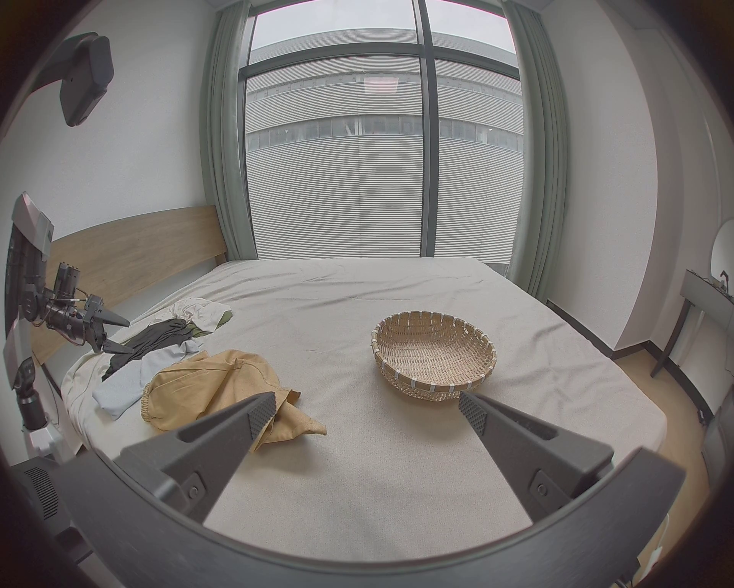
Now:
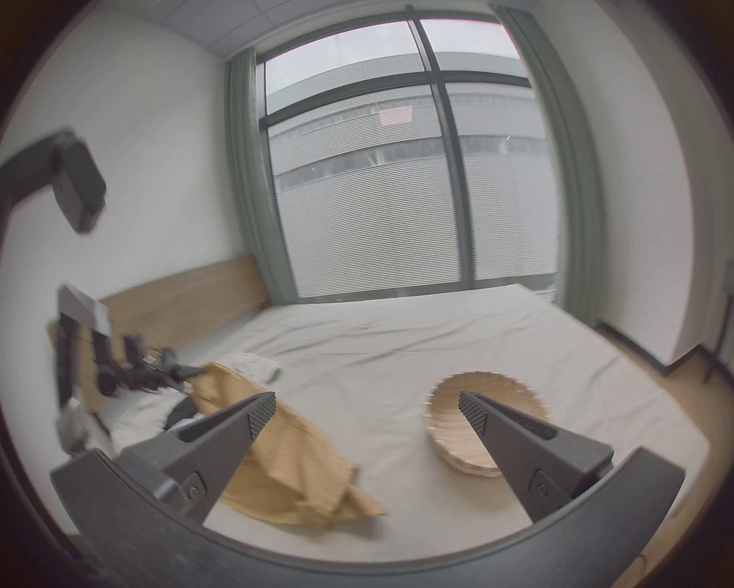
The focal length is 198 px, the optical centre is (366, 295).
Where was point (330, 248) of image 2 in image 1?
[293, 204]
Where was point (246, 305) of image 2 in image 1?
[202, 256]
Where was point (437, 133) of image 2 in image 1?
[419, 112]
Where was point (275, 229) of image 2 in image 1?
[239, 179]
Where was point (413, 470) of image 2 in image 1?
[359, 398]
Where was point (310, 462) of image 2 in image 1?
[252, 380]
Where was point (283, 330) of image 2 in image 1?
[238, 281]
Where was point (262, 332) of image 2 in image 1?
[215, 282]
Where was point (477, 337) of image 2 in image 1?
[428, 293]
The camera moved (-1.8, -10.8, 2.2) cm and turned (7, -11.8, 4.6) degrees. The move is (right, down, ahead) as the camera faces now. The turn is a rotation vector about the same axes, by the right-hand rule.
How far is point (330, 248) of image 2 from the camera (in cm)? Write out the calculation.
Same point in image 1: (293, 204)
Lens distortion: too large to triangulate
Depth by eye ≈ 150.1 cm
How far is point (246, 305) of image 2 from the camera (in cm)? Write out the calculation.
Same point in image 1: (202, 256)
Lens distortion: too large to triangulate
Depth by eye ≈ 134.8 cm
